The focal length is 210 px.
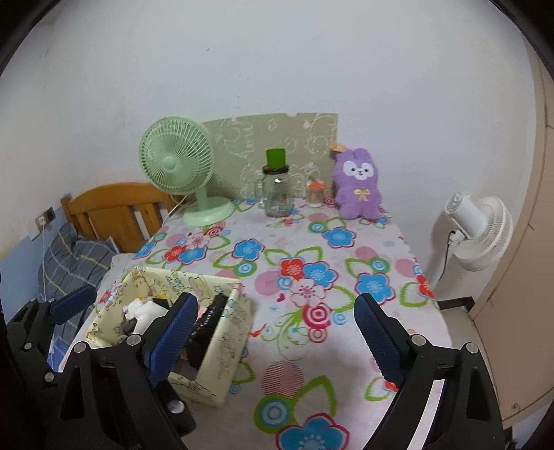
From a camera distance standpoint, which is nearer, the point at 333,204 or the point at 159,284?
the point at 159,284

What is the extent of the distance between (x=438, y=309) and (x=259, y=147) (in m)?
0.643

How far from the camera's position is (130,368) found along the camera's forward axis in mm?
53

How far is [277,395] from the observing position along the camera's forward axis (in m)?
0.219

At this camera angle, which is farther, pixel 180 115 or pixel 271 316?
pixel 180 115

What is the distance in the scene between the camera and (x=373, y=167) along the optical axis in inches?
21.92

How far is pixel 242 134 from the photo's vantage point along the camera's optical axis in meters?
0.615

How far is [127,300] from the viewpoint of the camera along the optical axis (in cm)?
27.0

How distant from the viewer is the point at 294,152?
0.633m

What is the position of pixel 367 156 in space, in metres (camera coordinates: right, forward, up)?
(0.277, 0.569, 0.243)

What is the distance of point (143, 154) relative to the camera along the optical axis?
45.0 centimetres

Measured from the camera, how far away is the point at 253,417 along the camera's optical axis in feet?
0.635

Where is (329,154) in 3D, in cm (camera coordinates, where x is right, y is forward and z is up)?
(17.0, 62.2, 25.8)

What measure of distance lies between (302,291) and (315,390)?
0.588 ft

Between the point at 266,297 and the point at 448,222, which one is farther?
the point at 448,222

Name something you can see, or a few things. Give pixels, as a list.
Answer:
- white fan [478,235]
- beige door [519,277]

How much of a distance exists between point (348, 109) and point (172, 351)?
0.682m

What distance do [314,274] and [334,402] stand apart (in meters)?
0.246
